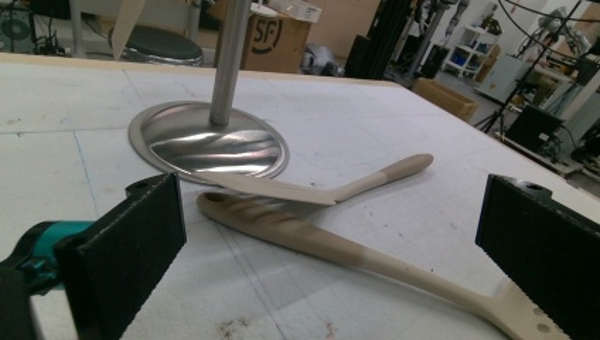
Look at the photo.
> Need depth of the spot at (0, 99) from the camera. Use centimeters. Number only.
25.3
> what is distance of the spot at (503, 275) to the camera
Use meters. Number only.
0.264
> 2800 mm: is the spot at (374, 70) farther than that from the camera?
No
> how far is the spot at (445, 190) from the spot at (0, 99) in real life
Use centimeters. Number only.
44.0
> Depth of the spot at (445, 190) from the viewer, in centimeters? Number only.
36.1
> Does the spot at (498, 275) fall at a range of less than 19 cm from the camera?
No
